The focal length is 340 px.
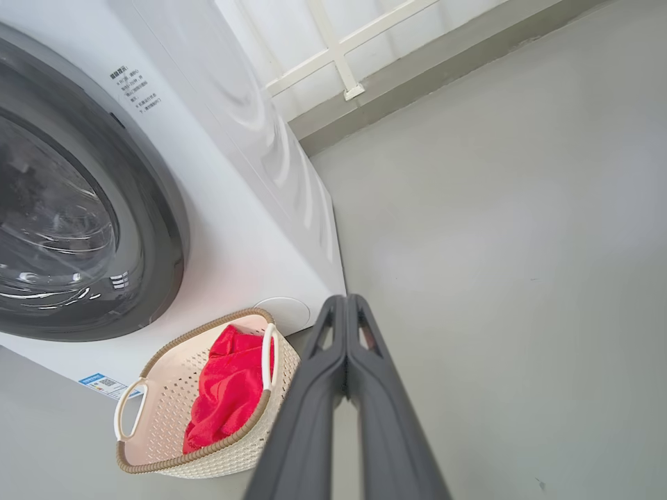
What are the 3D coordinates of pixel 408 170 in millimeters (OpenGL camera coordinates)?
(204, 216, -956)

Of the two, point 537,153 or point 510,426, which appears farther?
point 537,153

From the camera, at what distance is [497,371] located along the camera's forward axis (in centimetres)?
45.8

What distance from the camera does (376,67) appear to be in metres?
1.30

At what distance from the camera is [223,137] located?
45.5 centimetres

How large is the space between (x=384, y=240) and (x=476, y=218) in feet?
0.65

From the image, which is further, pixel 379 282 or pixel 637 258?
pixel 379 282

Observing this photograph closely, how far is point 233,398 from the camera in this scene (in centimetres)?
49.6

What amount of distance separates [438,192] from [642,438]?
0.59m

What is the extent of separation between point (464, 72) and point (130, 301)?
1209mm

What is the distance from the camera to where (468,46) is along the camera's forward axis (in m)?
1.12

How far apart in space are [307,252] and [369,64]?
1006mm

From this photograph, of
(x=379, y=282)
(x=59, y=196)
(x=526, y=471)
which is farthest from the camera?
(x=379, y=282)

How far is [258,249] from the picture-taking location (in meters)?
0.53

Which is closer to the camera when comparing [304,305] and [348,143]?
[304,305]

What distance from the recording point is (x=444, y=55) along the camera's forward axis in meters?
1.15

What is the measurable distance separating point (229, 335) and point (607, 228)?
2.116 feet

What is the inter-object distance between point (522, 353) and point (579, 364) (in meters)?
0.07

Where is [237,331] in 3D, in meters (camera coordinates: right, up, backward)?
(-0.173, -0.146, -0.604)

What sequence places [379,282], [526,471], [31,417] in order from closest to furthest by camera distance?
1. [526,471]
2. [379,282]
3. [31,417]

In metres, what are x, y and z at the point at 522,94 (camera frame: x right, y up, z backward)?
(0.505, 0.418, -0.940)

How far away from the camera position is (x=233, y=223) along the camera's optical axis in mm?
496

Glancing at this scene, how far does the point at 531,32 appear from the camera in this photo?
3.647 feet
